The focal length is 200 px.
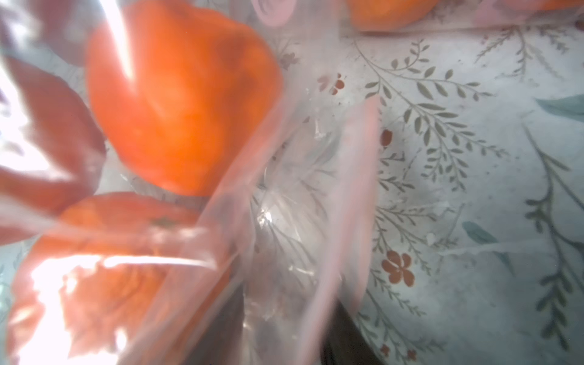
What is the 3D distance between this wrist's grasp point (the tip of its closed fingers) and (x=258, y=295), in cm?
1.6

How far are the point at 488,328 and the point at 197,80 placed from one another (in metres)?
0.141

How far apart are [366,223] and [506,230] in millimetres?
58

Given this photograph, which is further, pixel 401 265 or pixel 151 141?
pixel 401 265

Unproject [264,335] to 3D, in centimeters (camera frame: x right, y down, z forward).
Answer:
(-0.9, 6.9, 9.7)

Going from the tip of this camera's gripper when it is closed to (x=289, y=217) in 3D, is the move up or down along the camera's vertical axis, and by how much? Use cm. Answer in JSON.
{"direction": "up", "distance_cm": 3.2}

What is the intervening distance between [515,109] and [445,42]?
0.051 metres

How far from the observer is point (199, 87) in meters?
0.067

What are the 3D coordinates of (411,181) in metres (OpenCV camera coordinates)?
(0.065, 0.001, 0.104)

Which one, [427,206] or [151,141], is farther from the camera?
[427,206]

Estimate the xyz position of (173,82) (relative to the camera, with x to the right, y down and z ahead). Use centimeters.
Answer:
(-3.5, -2.9, 6.5)

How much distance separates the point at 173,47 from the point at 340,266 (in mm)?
104

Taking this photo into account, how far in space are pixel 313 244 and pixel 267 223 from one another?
2.7cm

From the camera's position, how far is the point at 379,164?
0.359ft

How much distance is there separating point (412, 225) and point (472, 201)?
1.14 inches

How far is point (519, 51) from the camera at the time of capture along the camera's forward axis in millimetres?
111

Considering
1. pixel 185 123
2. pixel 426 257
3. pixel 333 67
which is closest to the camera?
pixel 185 123

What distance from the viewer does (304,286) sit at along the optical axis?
0.328ft

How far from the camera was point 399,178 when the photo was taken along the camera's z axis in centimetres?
10.5

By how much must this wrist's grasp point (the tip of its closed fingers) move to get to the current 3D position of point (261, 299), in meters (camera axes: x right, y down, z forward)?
(-0.012, 0.005, 0.007)

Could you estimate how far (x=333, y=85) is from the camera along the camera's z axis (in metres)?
0.129

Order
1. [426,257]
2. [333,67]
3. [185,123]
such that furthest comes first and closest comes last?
[333,67] → [426,257] → [185,123]

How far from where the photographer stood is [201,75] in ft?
0.221

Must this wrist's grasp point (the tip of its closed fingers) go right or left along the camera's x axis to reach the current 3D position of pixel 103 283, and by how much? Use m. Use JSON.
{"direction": "left", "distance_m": 0.064}

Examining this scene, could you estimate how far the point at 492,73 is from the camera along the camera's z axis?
0.111 m

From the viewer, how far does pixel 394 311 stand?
0.090 meters

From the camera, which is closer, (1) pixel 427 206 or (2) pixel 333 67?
(1) pixel 427 206
